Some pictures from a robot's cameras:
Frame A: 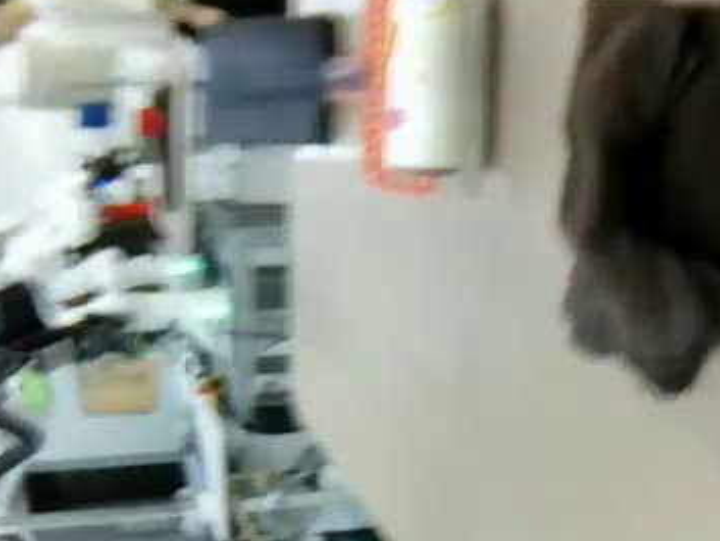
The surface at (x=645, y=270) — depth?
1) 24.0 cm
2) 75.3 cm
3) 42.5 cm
1) 24.0 cm
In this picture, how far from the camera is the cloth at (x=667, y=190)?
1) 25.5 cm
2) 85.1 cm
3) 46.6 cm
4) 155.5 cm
1) 25.5 cm
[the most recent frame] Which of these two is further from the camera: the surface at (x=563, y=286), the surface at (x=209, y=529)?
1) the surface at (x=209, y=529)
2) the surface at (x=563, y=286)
1) the surface at (x=209, y=529)
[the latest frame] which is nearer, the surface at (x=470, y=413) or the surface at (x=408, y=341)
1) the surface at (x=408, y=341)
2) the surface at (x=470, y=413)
2) the surface at (x=470, y=413)
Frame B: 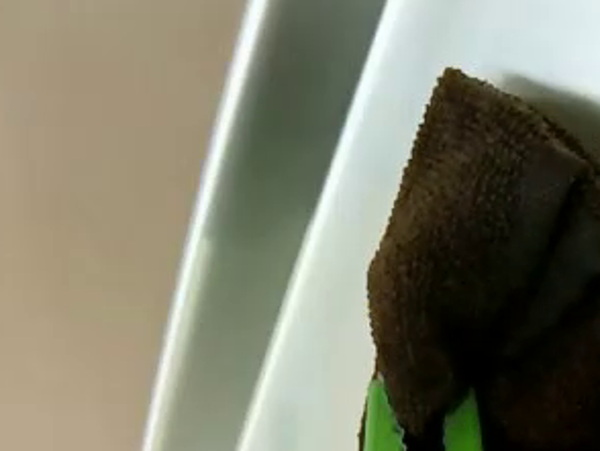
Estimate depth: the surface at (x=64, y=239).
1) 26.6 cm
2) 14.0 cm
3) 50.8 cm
1) 26.6 cm
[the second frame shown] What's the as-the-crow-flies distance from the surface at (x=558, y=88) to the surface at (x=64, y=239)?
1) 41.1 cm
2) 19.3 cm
2) 19.3 cm
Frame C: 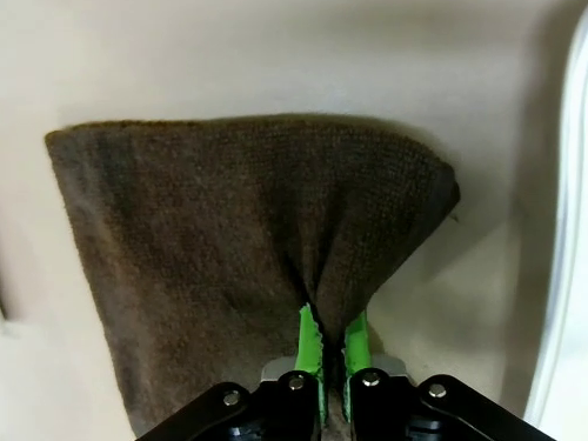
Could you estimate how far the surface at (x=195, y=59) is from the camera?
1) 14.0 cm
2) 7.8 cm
1) 14.0 cm
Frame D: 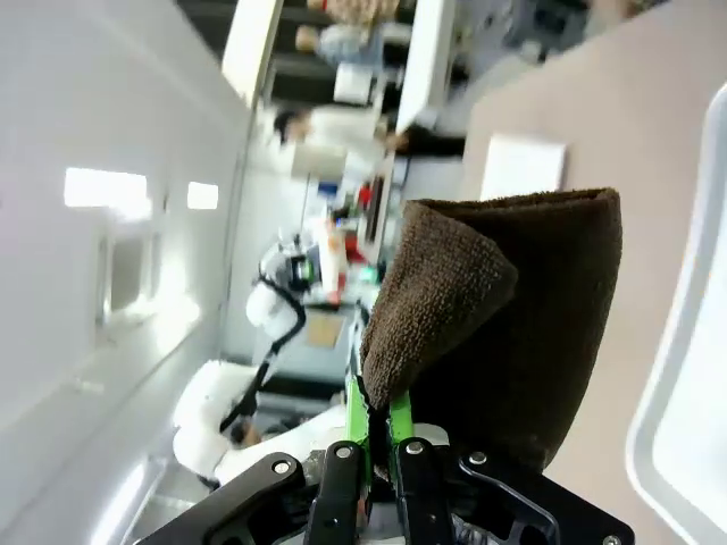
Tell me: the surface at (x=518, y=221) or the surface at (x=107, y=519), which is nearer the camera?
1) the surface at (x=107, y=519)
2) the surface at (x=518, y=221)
2) the surface at (x=518, y=221)
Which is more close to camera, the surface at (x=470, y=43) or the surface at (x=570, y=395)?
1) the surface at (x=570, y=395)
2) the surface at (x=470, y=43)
1) the surface at (x=570, y=395)
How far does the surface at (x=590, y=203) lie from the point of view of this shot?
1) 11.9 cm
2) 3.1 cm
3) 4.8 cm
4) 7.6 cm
1) 11.9 cm
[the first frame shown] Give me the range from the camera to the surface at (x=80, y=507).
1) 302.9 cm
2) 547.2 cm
2) 547.2 cm
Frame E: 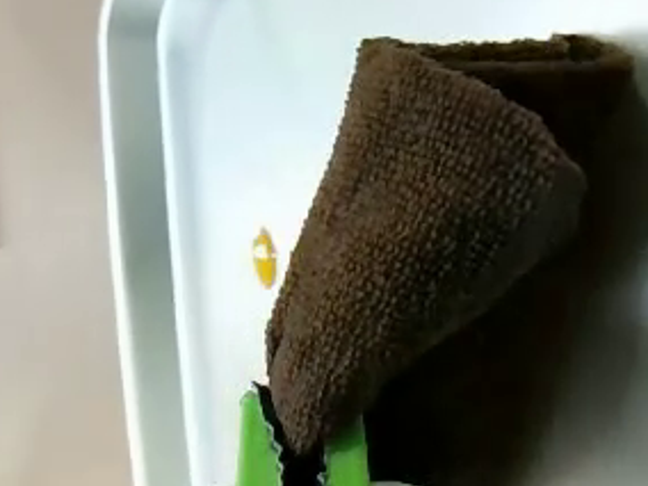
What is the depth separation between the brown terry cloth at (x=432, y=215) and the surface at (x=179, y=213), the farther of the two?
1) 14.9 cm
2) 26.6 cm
2) 26.6 cm
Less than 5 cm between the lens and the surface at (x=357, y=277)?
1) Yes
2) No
2) No
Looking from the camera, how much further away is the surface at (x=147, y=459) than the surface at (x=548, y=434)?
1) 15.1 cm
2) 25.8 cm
1) 15.1 cm
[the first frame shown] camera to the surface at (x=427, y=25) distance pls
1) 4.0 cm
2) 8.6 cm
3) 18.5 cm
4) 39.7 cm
4) 39.7 cm
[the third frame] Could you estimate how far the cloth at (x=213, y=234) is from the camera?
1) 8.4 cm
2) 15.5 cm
2) 15.5 cm
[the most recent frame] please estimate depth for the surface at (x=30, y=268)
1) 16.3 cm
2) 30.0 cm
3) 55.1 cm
3) 55.1 cm
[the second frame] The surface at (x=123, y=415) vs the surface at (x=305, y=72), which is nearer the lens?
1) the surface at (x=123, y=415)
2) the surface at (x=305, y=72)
2) the surface at (x=305, y=72)
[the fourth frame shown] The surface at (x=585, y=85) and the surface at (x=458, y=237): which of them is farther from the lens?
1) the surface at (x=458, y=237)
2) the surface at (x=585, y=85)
2) the surface at (x=585, y=85)
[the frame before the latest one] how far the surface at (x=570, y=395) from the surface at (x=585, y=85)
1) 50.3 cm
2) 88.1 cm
1) 50.3 cm
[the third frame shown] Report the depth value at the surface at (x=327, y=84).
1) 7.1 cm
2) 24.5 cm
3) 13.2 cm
3) 13.2 cm
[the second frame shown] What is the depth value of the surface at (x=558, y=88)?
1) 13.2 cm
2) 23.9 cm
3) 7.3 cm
1) 13.2 cm
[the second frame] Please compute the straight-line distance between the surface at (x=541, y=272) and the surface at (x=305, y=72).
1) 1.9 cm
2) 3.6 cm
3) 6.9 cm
3) 6.9 cm
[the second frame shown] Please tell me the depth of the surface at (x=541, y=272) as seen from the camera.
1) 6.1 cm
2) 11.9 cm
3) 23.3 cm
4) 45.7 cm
2) 11.9 cm
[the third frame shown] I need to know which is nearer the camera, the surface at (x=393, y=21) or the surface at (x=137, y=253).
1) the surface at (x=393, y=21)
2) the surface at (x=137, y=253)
1) the surface at (x=393, y=21)
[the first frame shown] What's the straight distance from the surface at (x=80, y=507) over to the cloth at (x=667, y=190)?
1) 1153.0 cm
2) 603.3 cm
2) 603.3 cm
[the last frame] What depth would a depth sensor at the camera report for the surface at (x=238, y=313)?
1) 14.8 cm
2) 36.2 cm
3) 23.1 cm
2) 36.2 cm
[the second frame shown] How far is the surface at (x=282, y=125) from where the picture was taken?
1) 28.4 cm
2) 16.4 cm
2) 16.4 cm
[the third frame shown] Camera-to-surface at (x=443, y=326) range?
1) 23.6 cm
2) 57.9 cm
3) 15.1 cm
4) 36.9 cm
3) 15.1 cm
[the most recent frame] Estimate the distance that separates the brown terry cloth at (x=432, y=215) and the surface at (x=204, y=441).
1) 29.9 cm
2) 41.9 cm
1) 29.9 cm
